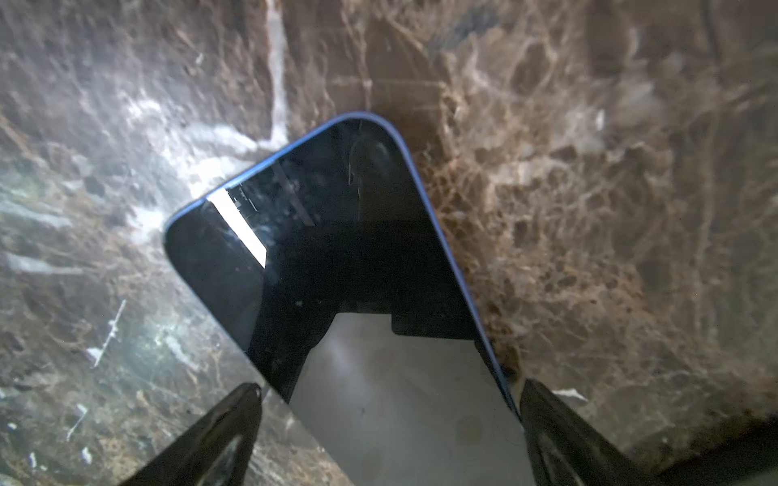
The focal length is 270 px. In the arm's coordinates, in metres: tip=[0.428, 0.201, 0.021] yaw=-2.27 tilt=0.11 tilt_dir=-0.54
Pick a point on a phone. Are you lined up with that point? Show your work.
Phone: pixel (309, 252)
Going straight down, the gripper lands at: (386, 382)
Error right in the image: about -0.023 m
Error up in the image: about 0.049 m
Image right, in the arm's axes = (cos(yaw), sin(yaw)) = (cos(-2.27), sin(-2.27)) = (-0.644, -0.765)
Image up, in the arm's axes = (-sin(yaw), cos(yaw)) = (0.765, -0.644)
Move = error right * image right + error up * image up = -0.023 * (-0.644, -0.765) + 0.049 * (0.765, -0.644) = (0.052, -0.014) m
New position = tip + move = (0.428, 0.201) + (0.052, -0.014) = (0.480, 0.187) m
Length of the move = sqrt(0.052^2 + (-0.014)^2) = 0.054 m
Lined up (within 0.02 m)? 0.054 >= 0.02, so no
